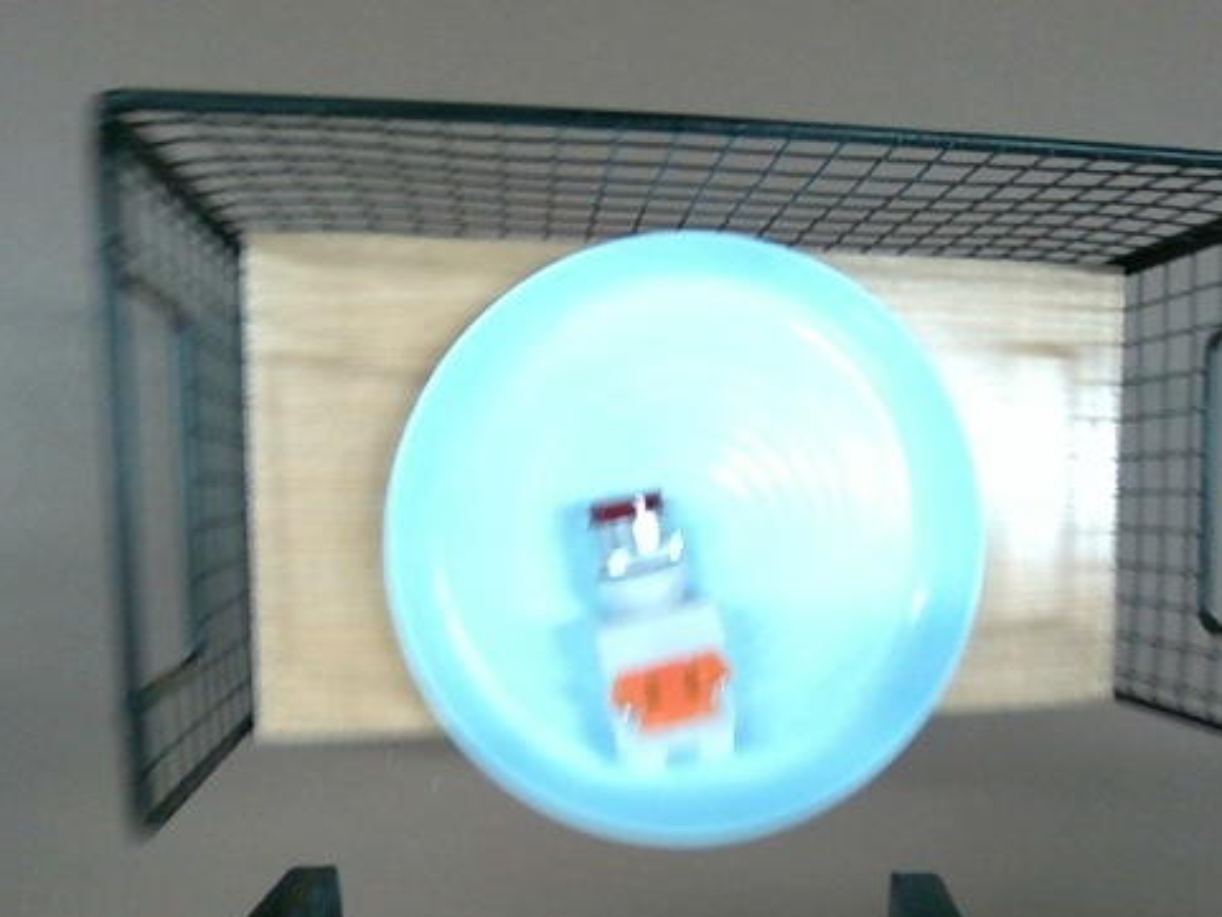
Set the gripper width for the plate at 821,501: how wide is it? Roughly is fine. 18 centimeters
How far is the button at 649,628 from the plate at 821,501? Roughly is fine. 8 centimeters
